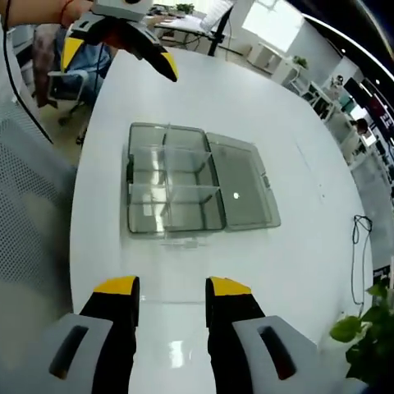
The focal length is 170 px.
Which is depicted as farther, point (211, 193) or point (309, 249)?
point (309, 249)

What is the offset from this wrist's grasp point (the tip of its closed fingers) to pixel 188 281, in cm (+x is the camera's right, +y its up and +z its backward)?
(0.5, -4.3, -8.1)

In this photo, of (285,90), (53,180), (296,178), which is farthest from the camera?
(285,90)

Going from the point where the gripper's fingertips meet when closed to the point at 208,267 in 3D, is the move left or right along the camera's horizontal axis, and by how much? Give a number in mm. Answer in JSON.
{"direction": "right", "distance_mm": 30}

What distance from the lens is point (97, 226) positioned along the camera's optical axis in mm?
192

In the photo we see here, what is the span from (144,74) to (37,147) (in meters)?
0.366

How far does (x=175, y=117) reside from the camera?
1.060ft

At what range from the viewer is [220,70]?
54.5cm

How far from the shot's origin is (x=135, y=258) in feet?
0.635

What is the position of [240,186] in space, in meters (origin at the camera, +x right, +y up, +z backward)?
(0.068, 0.016, -0.269)

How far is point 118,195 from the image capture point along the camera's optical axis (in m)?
0.219

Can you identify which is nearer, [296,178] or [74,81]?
[296,178]

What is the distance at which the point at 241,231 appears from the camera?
0.264 meters

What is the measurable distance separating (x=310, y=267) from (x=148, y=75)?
61.2 centimetres

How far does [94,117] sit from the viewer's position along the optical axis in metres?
0.259

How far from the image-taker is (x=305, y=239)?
1.039 feet

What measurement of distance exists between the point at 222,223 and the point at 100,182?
0.173m

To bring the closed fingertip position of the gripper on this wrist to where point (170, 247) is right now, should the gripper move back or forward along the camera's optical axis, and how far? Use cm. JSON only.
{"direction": "forward", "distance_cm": 9.2}

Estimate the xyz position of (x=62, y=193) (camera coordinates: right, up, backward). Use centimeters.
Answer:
(-18.2, 0.5, -18.6)

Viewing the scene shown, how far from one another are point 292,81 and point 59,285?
399.1cm

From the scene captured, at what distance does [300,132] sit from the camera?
543 mm

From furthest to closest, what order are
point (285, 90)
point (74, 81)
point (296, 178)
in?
point (285, 90) → point (74, 81) → point (296, 178)

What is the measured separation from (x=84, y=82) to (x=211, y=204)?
88.2 centimetres

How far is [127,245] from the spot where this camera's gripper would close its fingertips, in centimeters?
10.2

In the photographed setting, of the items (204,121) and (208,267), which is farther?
(204,121)

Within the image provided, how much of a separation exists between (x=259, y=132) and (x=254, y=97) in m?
0.205

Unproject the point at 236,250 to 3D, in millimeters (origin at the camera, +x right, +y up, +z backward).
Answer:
(61, -80, -248)
